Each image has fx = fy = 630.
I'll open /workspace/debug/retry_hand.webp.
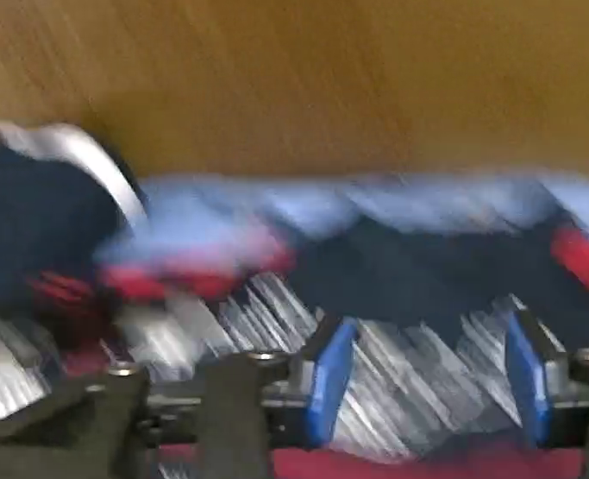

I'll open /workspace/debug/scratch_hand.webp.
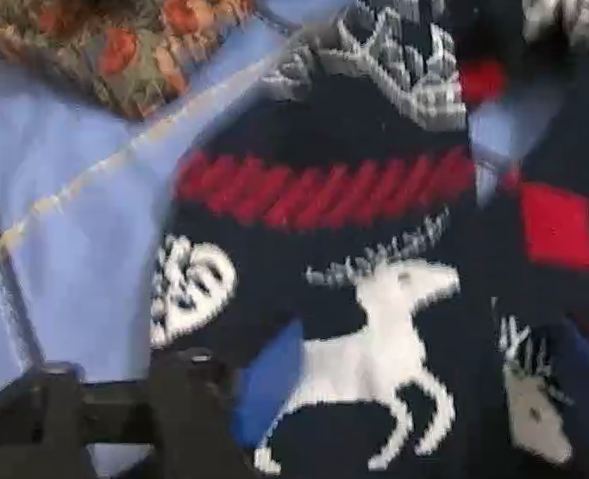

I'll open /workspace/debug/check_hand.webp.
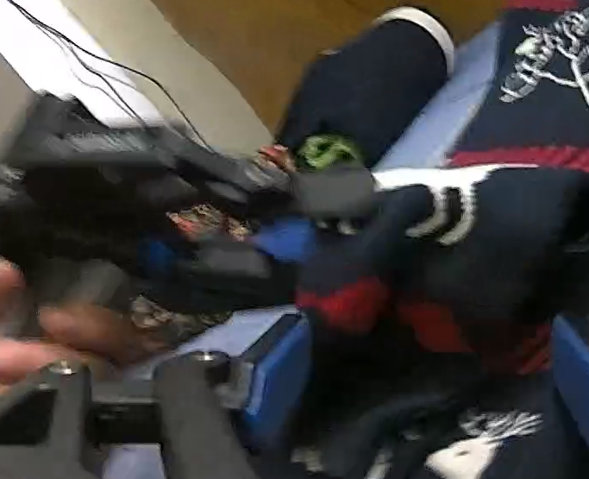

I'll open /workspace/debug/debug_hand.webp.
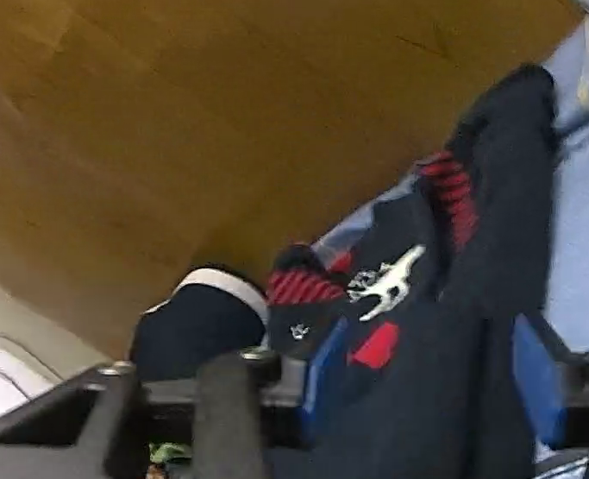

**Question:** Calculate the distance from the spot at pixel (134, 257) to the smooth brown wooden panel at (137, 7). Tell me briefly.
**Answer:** Best guess: 10.8 inches.

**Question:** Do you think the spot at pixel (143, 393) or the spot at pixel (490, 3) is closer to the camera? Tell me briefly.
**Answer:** It looks like the spot at pixel (143, 393) is nearer.

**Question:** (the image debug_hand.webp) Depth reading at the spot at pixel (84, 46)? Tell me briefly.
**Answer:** Close to 18.5 inches.

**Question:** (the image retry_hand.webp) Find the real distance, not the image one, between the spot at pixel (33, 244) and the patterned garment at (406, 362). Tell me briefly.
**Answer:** About 9.8 inches.

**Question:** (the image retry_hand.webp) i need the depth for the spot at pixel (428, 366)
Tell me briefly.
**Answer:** Close to 10.2 inches.

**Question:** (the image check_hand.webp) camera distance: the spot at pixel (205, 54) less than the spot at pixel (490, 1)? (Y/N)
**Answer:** N

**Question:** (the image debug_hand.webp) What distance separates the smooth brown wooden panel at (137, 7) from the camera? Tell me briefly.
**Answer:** I'd estimate 17.0 inches.

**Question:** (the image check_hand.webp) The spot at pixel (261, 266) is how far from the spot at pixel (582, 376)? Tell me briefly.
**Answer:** That's roughly 5.1 inches.

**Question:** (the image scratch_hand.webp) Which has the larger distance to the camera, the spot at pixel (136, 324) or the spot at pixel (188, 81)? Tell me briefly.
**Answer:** The spot at pixel (188, 81) is the more distant one.

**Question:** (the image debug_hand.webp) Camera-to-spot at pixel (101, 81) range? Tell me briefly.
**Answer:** Looks like 19.1 inches.

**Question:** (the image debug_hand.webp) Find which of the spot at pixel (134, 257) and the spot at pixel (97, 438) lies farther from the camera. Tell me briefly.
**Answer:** The spot at pixel (134, 257), it's more distant.

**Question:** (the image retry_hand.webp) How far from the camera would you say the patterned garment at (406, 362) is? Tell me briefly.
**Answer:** The patterned garment at (406, 362) sits about 10.5 inches away.

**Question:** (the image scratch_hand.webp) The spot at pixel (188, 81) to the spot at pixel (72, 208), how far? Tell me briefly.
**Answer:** I'd say 2.8 inches.

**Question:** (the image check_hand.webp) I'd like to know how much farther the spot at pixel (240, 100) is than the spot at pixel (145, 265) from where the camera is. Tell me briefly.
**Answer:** It's 22.8 inches farther away.

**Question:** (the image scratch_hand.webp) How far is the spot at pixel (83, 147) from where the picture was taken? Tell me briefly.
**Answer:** 9.5 inches, roughly.

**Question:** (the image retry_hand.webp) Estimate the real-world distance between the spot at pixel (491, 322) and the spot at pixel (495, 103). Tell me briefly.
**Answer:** Looks like 3.6 inches.

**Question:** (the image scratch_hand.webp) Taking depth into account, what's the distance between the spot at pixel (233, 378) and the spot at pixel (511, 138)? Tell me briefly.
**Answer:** ~5.3 inches

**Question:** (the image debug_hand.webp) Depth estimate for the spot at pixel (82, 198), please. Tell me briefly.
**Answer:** About 23.5 inches from the camera.

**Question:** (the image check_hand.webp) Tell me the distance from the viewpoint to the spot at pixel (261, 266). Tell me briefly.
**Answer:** Its depth is about 8.4 inches.

